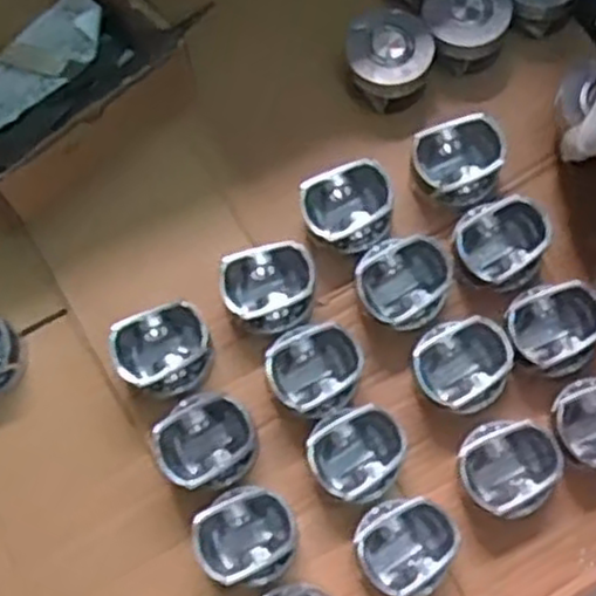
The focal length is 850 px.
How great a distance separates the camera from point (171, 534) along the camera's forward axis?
67.1 centimetres

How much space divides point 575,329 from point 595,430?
0.083 meters

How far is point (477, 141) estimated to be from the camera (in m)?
0.727

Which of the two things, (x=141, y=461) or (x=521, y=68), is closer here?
(x=141, y=461)

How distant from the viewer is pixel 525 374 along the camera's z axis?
0.695 metres

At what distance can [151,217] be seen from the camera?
0.729 metres

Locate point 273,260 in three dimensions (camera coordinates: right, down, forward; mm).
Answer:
(-20, -30, 695)

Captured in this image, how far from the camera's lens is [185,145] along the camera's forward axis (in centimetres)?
71.8

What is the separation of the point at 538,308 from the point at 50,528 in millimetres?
434

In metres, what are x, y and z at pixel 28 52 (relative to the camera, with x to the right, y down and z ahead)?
(-0.226, -0.206, 0.735)

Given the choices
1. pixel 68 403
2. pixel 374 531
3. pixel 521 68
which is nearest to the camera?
pixel 374 531

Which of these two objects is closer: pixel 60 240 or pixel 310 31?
pixel 60 240

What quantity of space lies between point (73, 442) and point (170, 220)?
0.201 meters

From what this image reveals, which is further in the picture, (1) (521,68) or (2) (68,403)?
(1) (521,68)

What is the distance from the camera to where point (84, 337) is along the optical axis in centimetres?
70.8

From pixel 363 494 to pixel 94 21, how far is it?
1.423ft

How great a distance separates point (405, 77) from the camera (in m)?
0.728

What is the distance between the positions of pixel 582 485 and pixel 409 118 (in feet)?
1.135

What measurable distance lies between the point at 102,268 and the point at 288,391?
18.9cm

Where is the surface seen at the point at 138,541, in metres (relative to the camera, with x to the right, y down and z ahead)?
(-0.127, 0.194, 0.674)

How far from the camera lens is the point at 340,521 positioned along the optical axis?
0.671 m

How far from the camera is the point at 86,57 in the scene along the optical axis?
70.8 centimetres

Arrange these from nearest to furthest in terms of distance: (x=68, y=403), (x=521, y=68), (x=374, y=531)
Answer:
(x=374, y=531)
(x=68, y=403)
(x=521, y=68)
